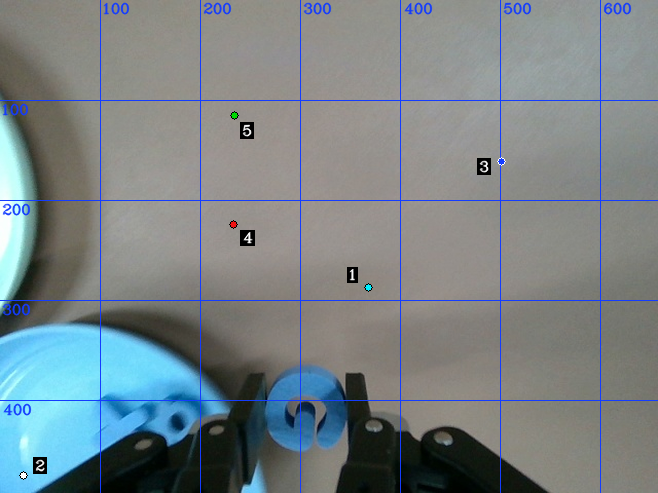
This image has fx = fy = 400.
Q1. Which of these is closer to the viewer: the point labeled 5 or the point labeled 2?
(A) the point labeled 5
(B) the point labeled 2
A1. (A) the point labeled 5

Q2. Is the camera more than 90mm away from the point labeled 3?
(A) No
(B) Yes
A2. (B) Yes

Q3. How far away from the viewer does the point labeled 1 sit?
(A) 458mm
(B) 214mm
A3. (B) 214mm

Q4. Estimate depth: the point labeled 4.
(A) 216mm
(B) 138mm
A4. (A) 216mm

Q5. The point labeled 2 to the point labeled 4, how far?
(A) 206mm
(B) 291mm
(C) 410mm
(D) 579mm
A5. (A) 206mm

